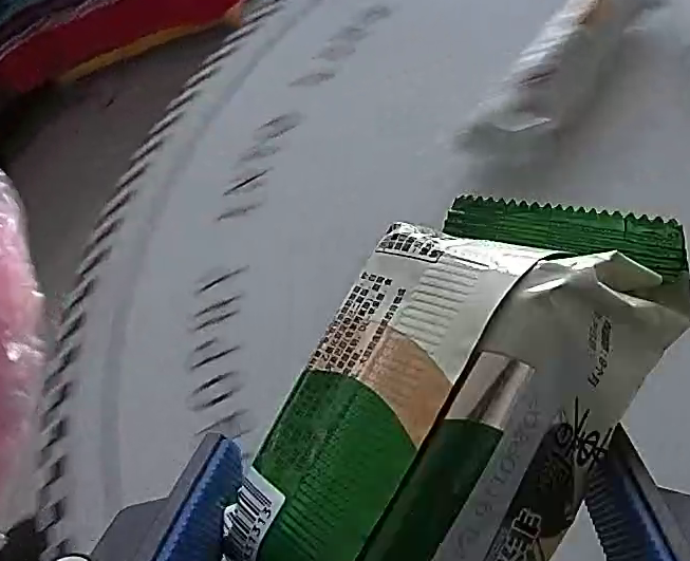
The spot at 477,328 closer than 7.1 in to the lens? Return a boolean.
True
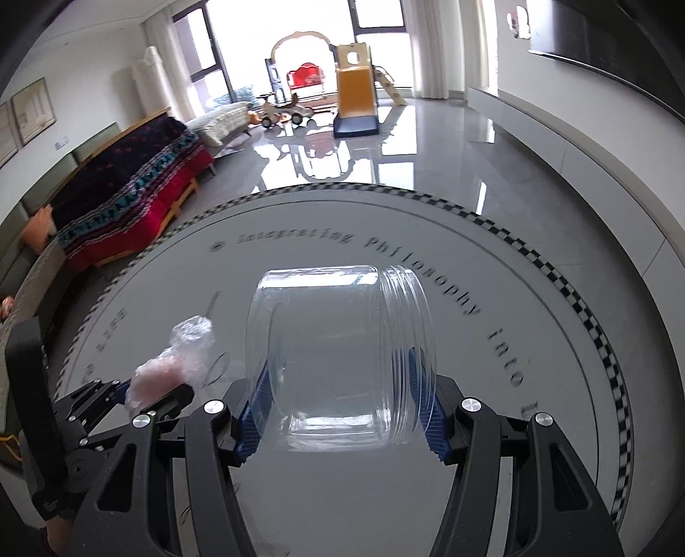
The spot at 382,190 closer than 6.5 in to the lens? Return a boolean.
False
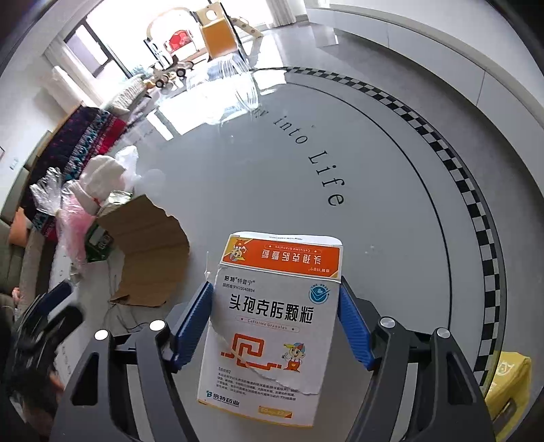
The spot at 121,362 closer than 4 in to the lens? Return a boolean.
True
